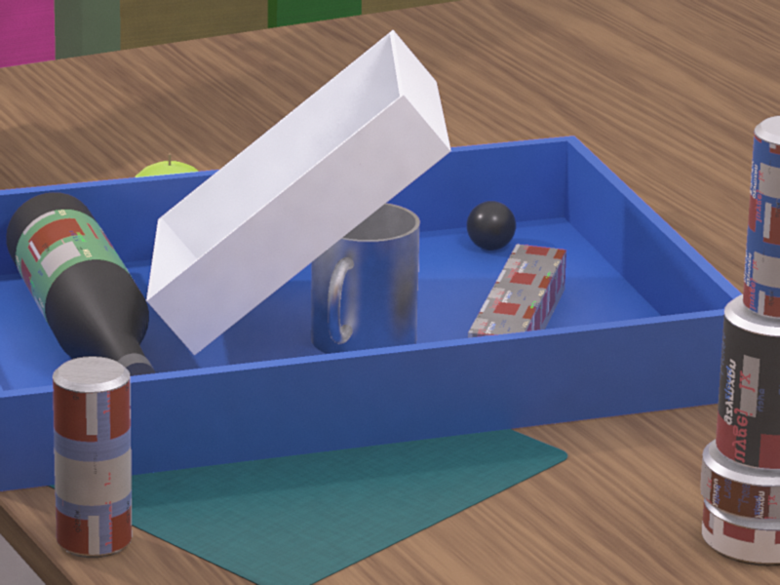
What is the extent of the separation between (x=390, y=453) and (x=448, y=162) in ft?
1.478

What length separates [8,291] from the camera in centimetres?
267.7

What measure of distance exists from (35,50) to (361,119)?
1.694 meters

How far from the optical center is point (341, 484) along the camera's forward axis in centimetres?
236.8

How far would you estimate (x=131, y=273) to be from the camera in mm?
2717

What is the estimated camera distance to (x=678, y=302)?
262.0 centimetres

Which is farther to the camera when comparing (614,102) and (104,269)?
(614,102)

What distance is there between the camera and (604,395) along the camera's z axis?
2476 mm

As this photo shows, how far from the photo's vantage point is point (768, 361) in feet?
7.243

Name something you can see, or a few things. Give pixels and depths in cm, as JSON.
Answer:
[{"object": "can", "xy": [93, 456], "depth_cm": 222.1}, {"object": "bottle", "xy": [79, 281], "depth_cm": 251.5}]

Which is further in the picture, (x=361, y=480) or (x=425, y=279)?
(x=425, y=279)

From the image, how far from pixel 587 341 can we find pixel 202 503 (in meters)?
0.330

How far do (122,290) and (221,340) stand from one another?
11.7 cm

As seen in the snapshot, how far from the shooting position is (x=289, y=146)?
104.92 inches

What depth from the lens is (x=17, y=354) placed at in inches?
100.82

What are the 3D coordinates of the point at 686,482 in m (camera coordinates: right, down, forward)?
(0.219, 0.140, 2.386)

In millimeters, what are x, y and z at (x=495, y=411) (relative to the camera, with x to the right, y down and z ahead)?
(80, 91, 2451)
